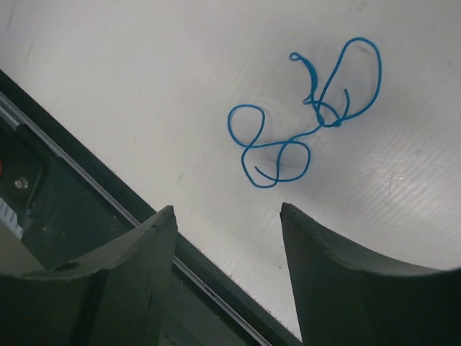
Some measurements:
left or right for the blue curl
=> right
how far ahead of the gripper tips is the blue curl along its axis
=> 3.5 inches
